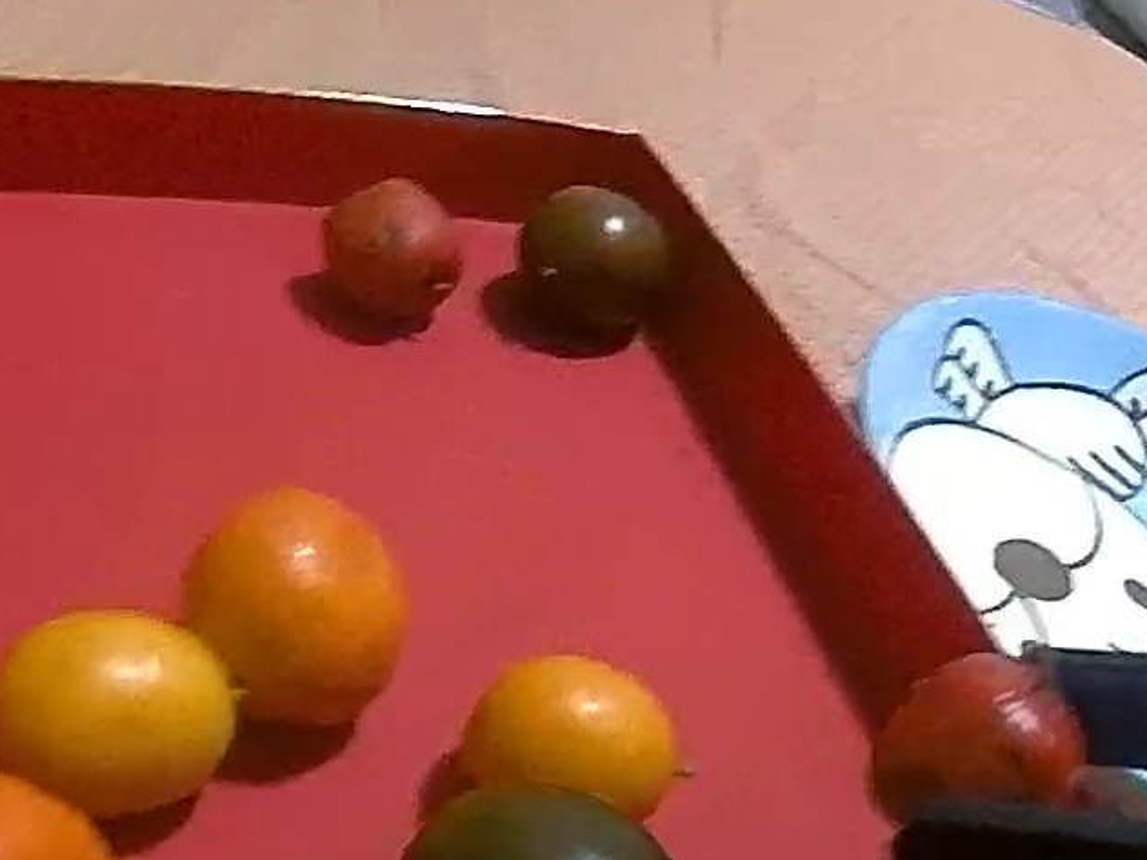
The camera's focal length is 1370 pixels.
Input: If the red fruit at (389,244) were pushed a little toward the right edge of the frame, would it get farther from the centre?
(A) yes (B) no
Output: B
Input: Suppose someone pokes the blue cartoon plate at (1124,490) so it slides left in the picture; does it go toward the centre or away from the centre of the frame?
(A) away from the centre (B) toward the centre
Output: B
Input: Does the red fruit at (389,244) appear somewhere other than right of the photo's centre?
(A) yes (B) no
Output: A
